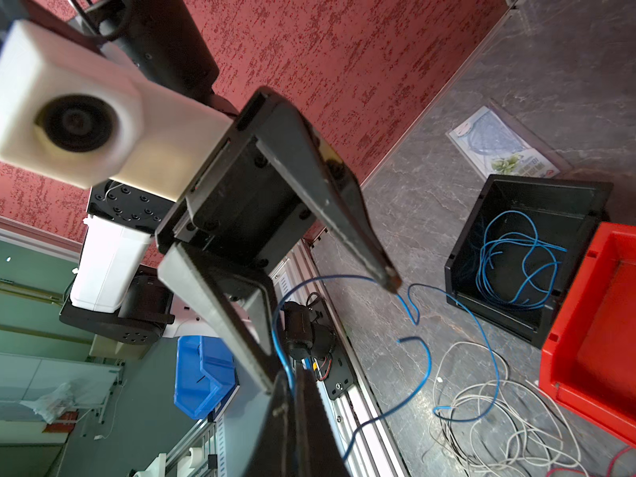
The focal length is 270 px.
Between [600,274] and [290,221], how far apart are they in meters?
0.349

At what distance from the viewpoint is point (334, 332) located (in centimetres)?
58.8

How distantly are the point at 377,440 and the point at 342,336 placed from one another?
0.566ft

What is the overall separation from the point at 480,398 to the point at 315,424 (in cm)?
41.5

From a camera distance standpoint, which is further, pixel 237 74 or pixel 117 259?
pixel 237 74

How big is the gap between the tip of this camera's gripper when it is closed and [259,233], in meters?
0.084

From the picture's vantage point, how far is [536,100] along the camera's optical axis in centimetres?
48.1

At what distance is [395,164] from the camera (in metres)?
0.651

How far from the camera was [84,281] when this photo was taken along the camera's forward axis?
27.8cm

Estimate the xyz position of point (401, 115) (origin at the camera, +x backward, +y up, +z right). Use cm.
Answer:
(-70.1, 29.2, 20.7)

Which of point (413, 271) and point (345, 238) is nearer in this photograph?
point (345, 238)

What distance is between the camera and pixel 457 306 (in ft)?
1.370

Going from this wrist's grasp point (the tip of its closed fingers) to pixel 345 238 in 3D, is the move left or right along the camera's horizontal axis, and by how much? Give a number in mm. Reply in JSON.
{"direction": "right", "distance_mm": 18}

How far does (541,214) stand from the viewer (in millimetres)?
412

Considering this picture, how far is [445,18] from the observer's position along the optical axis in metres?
0.606

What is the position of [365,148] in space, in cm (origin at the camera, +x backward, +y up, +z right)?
(-72.0, 22.2, 12.2)

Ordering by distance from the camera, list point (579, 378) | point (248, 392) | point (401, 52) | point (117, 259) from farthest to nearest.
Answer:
point (248, 392) > point (401, 52) > point (579, 378) > point (117, 259)

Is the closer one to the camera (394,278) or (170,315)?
(394,278)

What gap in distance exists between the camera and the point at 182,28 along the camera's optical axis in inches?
5.67

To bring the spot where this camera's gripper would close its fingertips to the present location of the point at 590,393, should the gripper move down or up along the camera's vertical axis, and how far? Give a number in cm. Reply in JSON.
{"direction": "down", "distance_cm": 10.8}

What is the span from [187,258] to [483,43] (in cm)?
76.7

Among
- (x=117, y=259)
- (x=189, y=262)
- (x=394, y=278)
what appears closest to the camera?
(x=394, y=278)

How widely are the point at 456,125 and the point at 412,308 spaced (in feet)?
1.173

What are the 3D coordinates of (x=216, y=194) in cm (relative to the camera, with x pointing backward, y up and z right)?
(-12.4, 2.0, -4.9)

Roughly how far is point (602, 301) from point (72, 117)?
493 mm

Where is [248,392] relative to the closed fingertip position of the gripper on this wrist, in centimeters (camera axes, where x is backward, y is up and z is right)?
(-62.3, -34.0, -18.3)

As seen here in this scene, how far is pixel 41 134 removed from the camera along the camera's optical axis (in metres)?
0.075
